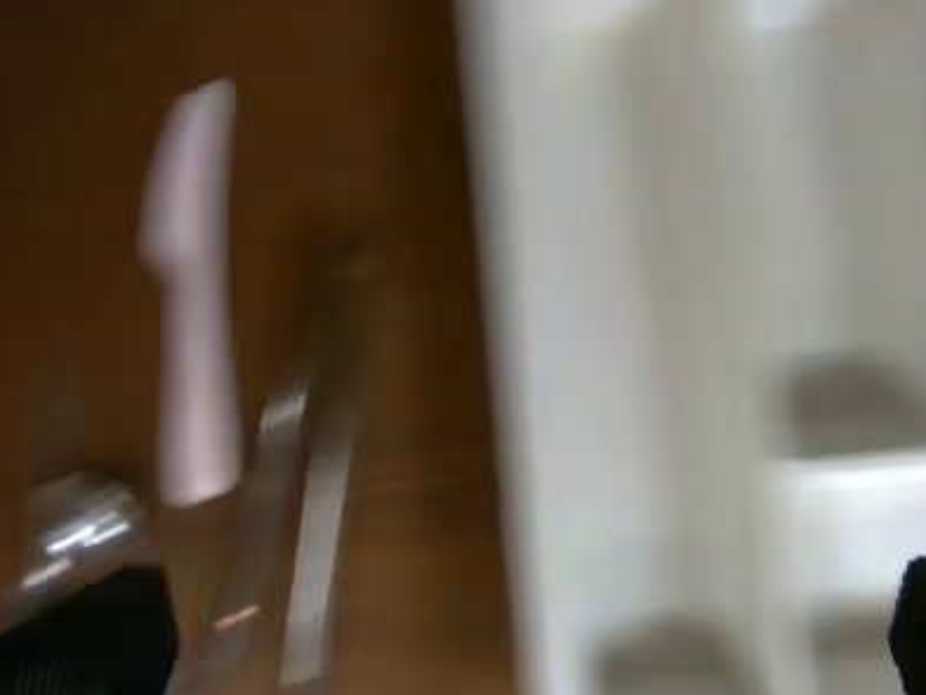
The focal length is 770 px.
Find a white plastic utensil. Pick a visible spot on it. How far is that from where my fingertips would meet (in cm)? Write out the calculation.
Where the fingertips would meet: pixel (533, 602), depth ≈ 9.5 cm
White plastic utensil: pixel (184, 215), depth ≈ 32.6 cm
Forward = object depth - fingertip depth = 32.6 - 9.5 = 23.1 cm
Right of the fingertips ≈ -15.1 cm
Down from the fingertips ≈ -8.3 cm
Total distance = sqrt(forward^2 + right^2 + down^2) = sqrt(23.1^2 + (-15.1)^2 + (-8.3)^2) = 28.8 cm
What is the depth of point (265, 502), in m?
0.319
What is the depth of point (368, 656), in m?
0.317
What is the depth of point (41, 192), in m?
0.323
